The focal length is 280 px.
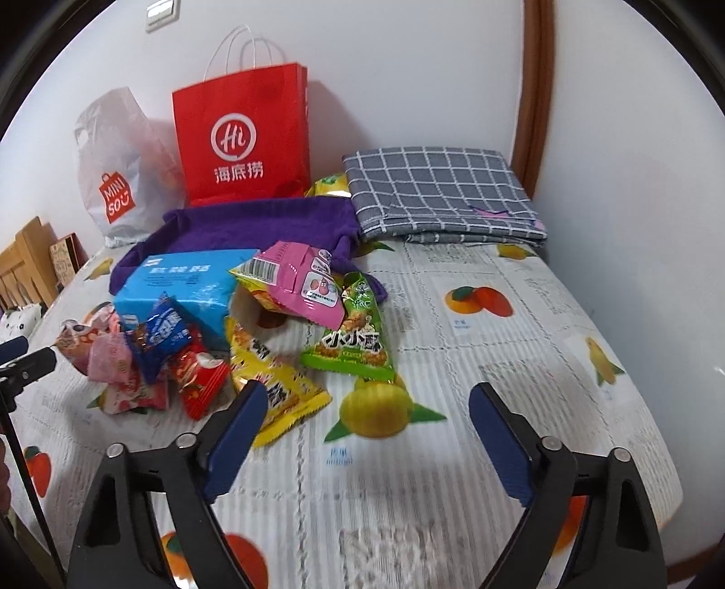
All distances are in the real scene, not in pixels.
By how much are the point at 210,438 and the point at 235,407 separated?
0.017 meters

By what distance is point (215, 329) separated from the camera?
0.694 feet

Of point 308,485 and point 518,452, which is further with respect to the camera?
point 308,485

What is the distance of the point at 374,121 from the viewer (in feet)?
1.520

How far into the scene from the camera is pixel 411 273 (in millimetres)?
328

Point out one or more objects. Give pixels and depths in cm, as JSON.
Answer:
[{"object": "long green pouch", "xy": [358, 340], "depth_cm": 20.6}, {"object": "table", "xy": [453, 476], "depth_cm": 15.4}, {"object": "barcode", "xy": [261, 269], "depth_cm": 20.5}, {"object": "yellow pouch", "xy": [277, 385], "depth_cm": 17.3}, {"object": "folded grey checked cloth", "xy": [444, 195], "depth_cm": 44.1}, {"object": "red wrapper", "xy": [200, 376], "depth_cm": 17.4}]

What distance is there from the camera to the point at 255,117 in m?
0.338

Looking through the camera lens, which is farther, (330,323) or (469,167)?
(469,167)

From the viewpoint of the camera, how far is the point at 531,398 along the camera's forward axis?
0.196 metres

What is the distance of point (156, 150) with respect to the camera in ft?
1.134

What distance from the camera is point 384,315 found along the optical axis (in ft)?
0.896

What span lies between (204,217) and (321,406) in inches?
16.50

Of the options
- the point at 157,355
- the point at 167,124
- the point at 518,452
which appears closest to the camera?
the point at 518,452

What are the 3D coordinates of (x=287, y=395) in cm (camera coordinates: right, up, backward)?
(-5.5, -5.9, -17.8)

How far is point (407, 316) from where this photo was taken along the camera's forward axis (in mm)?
272

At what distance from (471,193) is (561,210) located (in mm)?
208

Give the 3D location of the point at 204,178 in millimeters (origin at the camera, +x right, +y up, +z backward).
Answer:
(-291, 231, -395)

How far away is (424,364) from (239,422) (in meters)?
0.174
